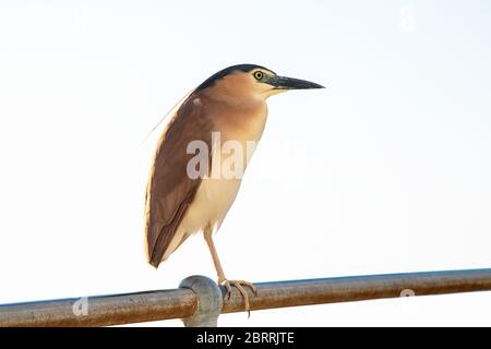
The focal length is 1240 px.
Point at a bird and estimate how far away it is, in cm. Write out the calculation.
Location: (205, 171)
Edge pixels: (157, 267), (249, 64)
Span in the image = √((249 − 157)² + (267 − 64)²) = 223 px
True span ≈ 37.0 cm
Distance = focal length × true span / span in the image = 1240 × 37.0 / 223 = 205.7 cm
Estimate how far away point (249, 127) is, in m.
2.05
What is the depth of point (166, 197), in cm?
205.9
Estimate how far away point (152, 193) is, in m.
2.08
